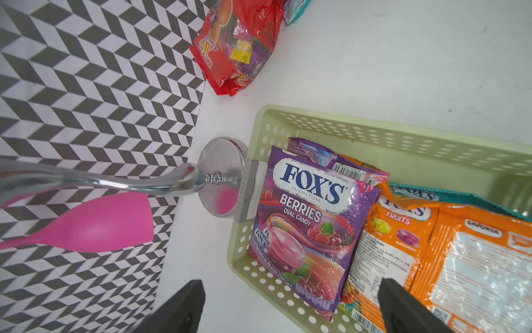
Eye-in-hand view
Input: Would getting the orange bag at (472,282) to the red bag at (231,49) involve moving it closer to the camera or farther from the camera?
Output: farther
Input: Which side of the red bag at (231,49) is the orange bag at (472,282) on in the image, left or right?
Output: right
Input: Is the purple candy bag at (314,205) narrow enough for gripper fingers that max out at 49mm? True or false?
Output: false
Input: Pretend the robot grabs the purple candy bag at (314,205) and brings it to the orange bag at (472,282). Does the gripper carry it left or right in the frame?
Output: right
